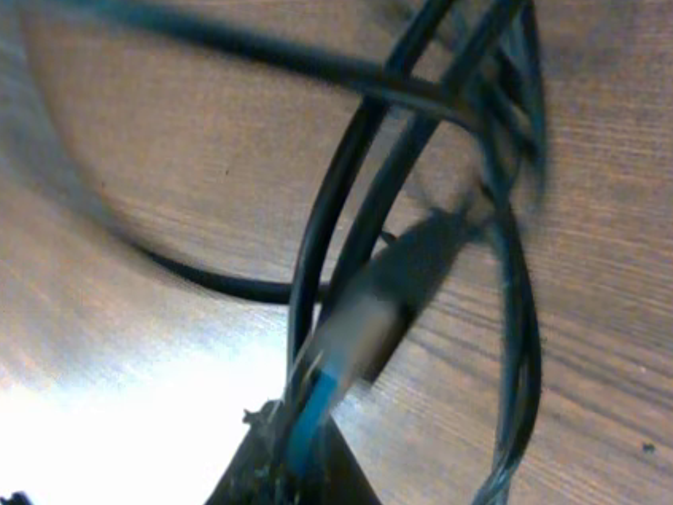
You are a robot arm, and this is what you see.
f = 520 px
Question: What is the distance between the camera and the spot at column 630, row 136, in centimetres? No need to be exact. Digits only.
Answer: 19

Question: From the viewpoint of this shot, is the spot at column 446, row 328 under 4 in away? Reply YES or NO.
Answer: NO.

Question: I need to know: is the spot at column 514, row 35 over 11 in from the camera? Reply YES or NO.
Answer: NO.

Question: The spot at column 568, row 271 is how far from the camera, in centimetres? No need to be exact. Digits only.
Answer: 20

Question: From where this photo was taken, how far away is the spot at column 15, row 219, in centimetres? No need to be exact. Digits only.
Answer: 55

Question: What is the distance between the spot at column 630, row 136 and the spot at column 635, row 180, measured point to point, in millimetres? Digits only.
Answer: 16

